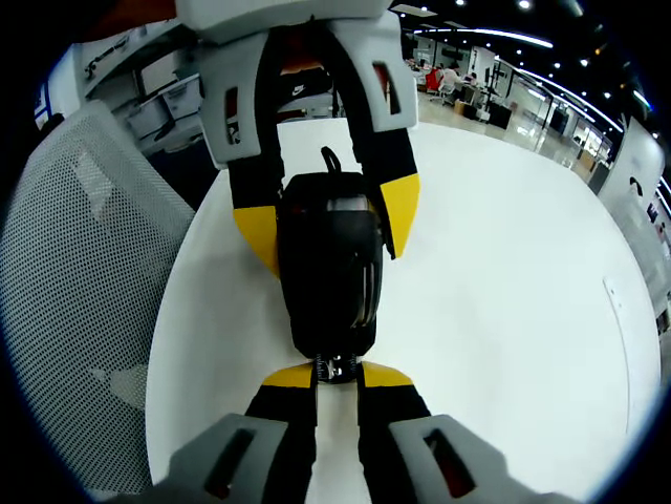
### Quick sanity check: the spot at (511, 341) more than 7 centimeters out from the camera? (yes/no)
yes

### Tell me how much more distant the spot at (294, 126) is than the spot at (245, 145). No need to be exact. Reply in plain English.
The gap is 29 centimeters.

### what depth is the spot at (449, 358) at
No need to be exact. Reply in plain English.
12 centimeters or so.

### Along the viewing direction, how far away is the spot at (341, 144)? No need to be exact. Reply in plain English.
I'd estimate 30 centimeters.

